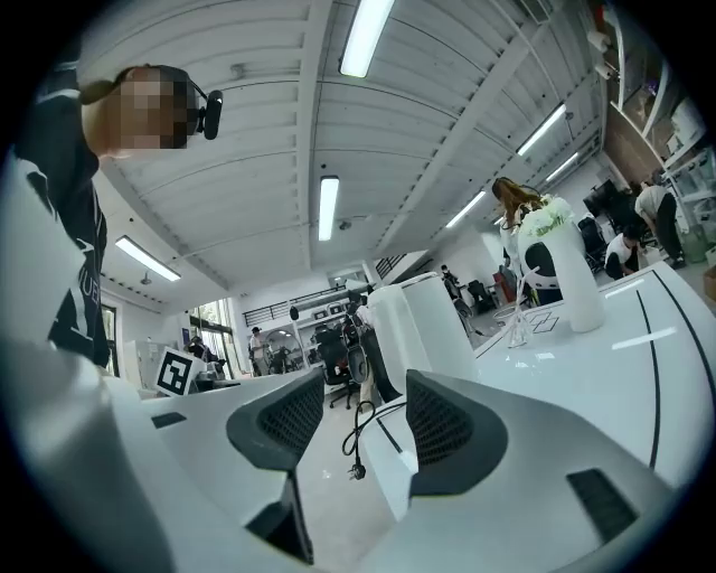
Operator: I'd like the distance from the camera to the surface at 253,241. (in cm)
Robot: 258.9 cm
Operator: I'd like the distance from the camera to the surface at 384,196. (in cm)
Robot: 273.8 cm
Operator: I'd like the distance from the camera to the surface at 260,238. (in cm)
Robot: 260.8 cm
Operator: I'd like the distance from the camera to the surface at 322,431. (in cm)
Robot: 182.7 cm
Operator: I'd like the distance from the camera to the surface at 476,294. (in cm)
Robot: 473.2 cm
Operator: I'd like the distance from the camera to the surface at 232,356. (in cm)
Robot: 580.2 cm
